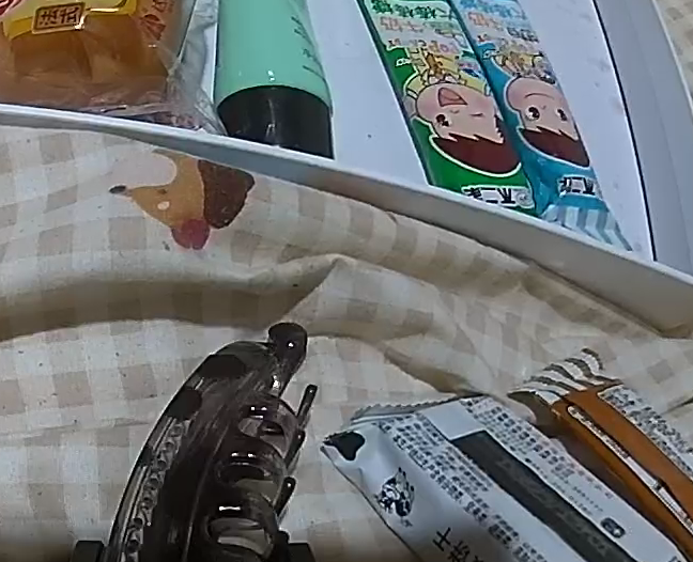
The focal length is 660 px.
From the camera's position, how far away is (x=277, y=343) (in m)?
0.139

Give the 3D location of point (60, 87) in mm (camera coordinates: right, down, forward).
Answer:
(-69, -52, 151)

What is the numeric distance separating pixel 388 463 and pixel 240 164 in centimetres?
7.4

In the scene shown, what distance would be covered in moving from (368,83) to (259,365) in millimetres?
123

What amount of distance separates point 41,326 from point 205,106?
7.8 centimetres

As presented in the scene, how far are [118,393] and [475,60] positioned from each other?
175 mm

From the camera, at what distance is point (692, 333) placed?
0.720 feet

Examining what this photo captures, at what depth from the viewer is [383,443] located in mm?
136

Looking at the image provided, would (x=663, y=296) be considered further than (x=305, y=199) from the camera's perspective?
Yes

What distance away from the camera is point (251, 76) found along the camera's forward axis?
16.5 centimetres

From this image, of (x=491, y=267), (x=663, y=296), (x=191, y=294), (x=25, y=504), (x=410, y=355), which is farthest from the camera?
(x=663, y=296)

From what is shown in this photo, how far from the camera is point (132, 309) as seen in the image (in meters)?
0.131

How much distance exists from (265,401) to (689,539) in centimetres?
10.5

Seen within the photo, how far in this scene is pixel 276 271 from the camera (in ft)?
0.473

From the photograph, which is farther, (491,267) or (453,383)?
(491,267)

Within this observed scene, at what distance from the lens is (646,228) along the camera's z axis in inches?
9.60

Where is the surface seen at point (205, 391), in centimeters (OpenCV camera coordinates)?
(-2.7, 2.1, 12.4)

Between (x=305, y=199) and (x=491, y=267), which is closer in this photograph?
(x=305, y=199)

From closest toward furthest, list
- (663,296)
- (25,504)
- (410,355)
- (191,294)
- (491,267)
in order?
(25,504) → (191,294) → (410,355) → (491,267) → (663,296)

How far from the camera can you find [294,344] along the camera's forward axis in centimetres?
14.1

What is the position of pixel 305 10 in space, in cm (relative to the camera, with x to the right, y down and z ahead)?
(-0.9, -8.6, 19.7)

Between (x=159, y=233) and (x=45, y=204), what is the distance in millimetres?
25

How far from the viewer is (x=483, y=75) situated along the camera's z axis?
0.228 m
